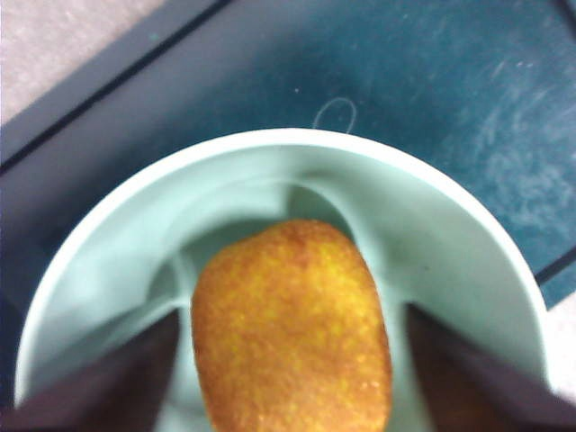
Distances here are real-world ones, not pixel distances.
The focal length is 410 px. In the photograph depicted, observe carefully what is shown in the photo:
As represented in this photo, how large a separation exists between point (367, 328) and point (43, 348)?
0.250 feet

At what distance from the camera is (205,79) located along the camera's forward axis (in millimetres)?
141

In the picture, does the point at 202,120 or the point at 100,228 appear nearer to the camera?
the point at 100,228

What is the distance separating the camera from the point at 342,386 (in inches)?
4.02

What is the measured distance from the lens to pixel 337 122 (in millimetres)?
143

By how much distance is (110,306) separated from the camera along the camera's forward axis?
112 mm

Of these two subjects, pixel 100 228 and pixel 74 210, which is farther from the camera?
pixel 74 210

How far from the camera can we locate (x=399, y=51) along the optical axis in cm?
14.1

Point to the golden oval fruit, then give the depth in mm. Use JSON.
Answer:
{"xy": [292, 328], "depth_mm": 101}

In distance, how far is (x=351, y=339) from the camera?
0.104 metres

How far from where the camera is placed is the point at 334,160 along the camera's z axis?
0.103m

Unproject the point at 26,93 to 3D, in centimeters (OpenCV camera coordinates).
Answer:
(-9.2, -4.3, 14.1)

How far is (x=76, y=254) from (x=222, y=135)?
6.9cm

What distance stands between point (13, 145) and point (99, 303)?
0.073m

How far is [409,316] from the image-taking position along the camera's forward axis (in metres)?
0.112

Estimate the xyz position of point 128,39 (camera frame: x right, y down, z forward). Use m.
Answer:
(-0.056, -0.059, 0.137)

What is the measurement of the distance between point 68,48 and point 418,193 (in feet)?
0.415
